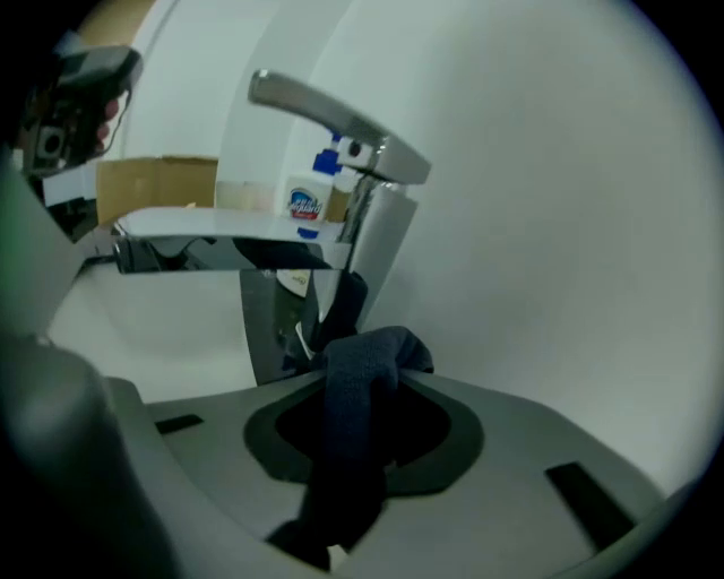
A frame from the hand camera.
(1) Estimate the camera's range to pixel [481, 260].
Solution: Approximately 11.4 cm
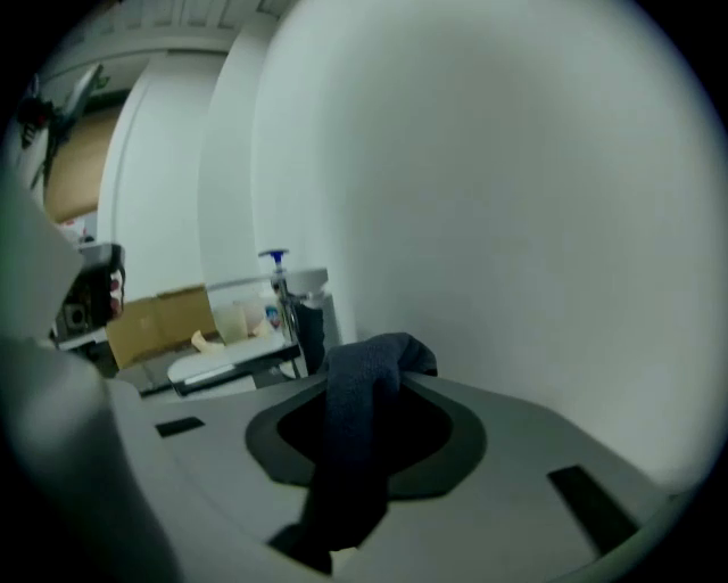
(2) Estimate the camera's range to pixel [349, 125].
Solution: Approximately 15.4 cm
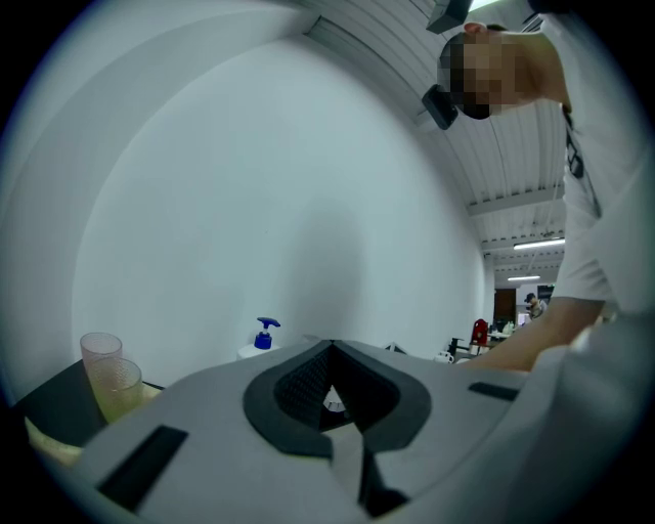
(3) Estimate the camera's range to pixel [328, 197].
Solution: Approximately 43.1 cm
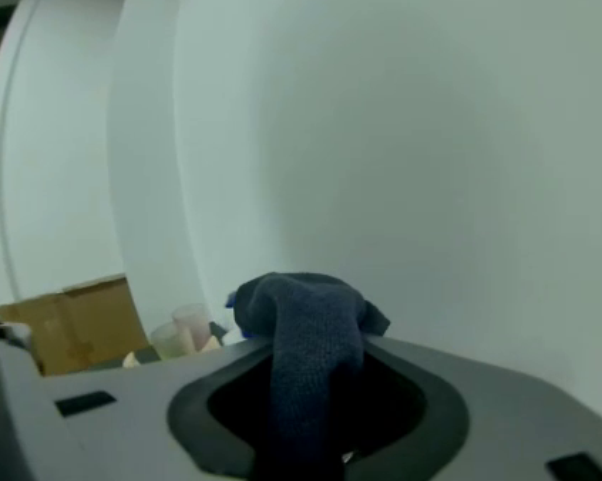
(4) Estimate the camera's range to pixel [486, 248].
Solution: Approximately 9.9 cm
